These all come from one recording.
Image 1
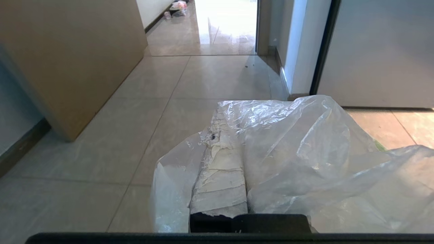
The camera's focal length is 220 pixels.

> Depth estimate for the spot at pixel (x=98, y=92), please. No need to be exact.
1.27 m.
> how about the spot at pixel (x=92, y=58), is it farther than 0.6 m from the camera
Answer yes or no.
Yes.
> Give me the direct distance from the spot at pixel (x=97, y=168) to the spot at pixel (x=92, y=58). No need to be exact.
0.64 m.
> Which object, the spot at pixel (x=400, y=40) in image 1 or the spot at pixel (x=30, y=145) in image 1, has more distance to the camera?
The spot at pixel (x=30, y=145) in image 1.
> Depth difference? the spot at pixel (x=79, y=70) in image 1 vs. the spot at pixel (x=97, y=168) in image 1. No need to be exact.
0.17 m.
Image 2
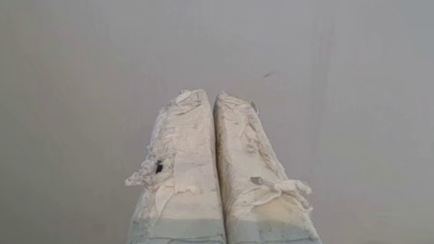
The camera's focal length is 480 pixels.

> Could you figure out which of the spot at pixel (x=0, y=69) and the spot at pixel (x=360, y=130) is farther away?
The spot at pixel (x=360, y=130).
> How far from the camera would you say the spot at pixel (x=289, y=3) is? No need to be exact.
0.47 m.
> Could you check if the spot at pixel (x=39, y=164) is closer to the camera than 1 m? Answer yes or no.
Yes.
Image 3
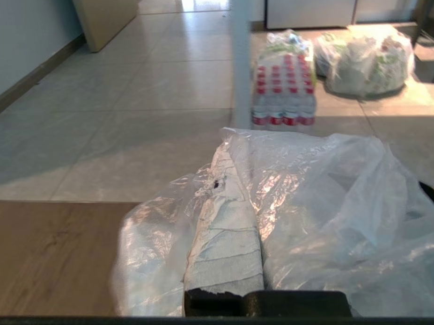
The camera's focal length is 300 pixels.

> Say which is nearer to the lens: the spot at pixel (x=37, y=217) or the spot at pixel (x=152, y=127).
The spot at pixel (x=37, y=217).
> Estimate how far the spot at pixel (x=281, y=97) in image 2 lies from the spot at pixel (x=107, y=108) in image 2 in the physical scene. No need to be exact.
0.19 m.
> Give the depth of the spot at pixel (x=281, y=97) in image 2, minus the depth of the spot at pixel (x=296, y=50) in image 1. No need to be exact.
-0.53 m.
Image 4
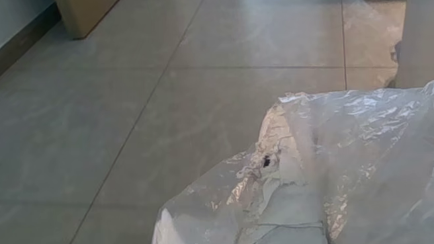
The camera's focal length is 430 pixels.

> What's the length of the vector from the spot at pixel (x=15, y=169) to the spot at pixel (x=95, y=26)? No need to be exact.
0.82 m.
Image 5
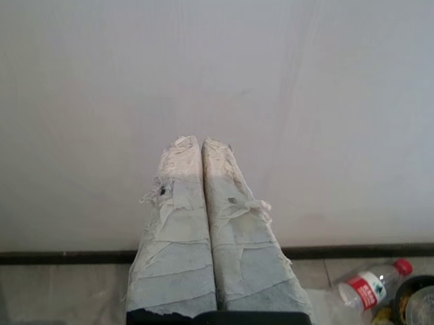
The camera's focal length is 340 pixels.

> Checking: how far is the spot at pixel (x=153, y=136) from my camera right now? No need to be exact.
0.49 m.
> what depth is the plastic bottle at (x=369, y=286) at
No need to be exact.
0.72 m.
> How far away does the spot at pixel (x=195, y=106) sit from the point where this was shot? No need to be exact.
0.46 m.
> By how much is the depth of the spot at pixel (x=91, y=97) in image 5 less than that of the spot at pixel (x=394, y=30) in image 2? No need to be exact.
0.07 m.
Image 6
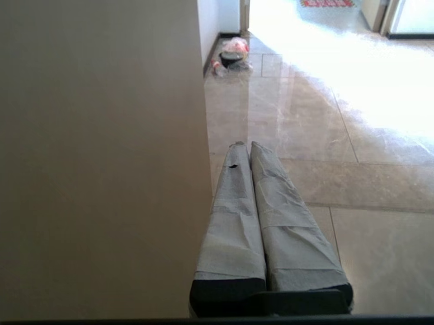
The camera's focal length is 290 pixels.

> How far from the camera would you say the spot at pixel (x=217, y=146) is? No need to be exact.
1.28 m.
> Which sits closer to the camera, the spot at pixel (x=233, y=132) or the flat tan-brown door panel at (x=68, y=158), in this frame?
The flat tan-brown door panel at (x=68, y=158).
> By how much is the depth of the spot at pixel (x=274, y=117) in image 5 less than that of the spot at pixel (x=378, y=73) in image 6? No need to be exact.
1.34 m.
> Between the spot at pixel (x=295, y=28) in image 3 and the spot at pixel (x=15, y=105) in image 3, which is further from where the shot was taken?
The spot at pixel (x=295, y=28) in image 3.
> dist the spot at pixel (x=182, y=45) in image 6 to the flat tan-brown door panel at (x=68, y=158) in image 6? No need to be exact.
0.39 m.
